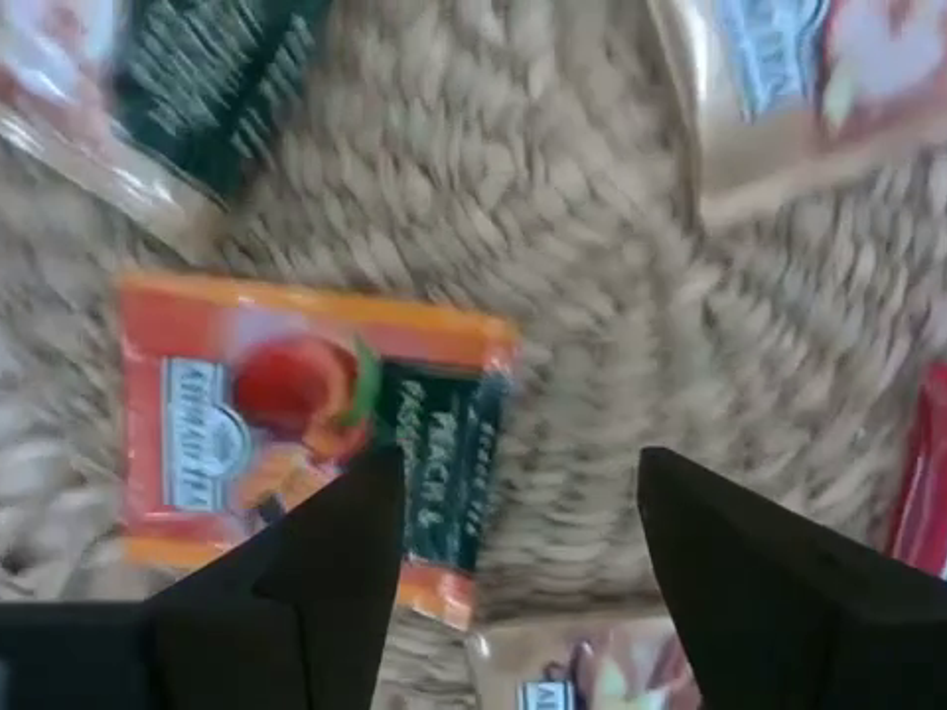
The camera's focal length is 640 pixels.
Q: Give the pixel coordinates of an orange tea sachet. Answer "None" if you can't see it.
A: column 312, row 444
